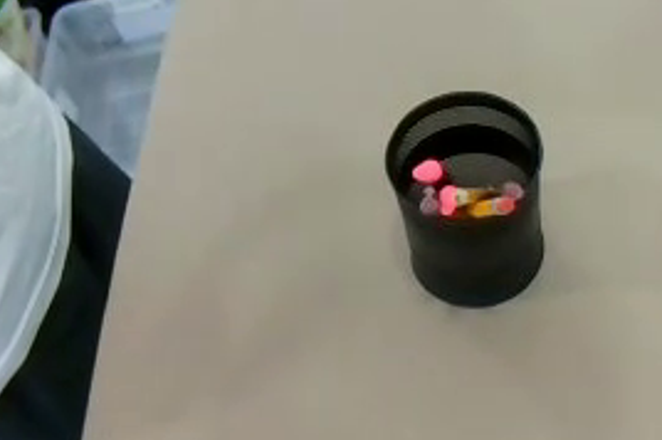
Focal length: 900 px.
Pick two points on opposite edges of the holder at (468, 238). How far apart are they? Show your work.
Actual span ≈ 12.3 cm
Edges: (464, 92), (464, 305)
Span in the image = 305 - 92 = 213 px
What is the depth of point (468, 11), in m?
0.647
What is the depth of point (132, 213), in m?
0.595
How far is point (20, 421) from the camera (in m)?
0.717
